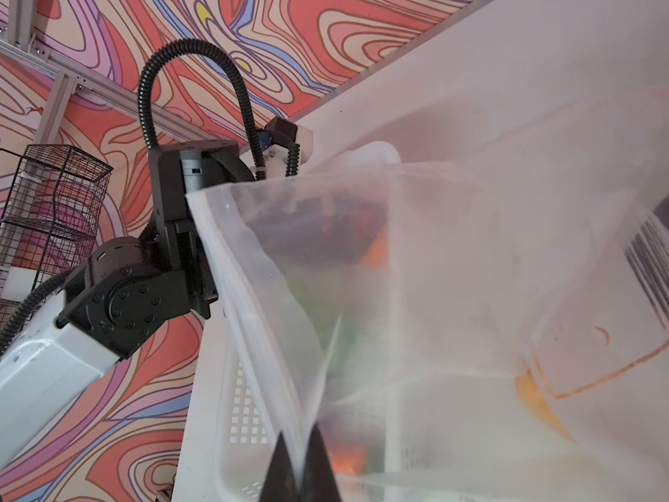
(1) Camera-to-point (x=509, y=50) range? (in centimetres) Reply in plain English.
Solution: Approximately 41cm.
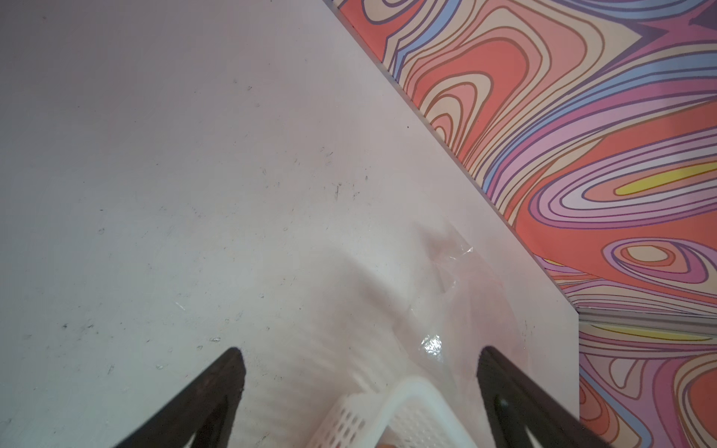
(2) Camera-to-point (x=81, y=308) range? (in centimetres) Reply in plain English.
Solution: Approximately 17cm.
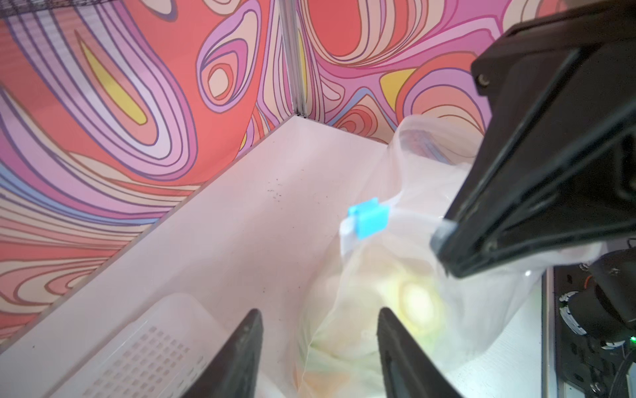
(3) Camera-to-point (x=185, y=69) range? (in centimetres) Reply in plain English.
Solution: Approximately 48cm.
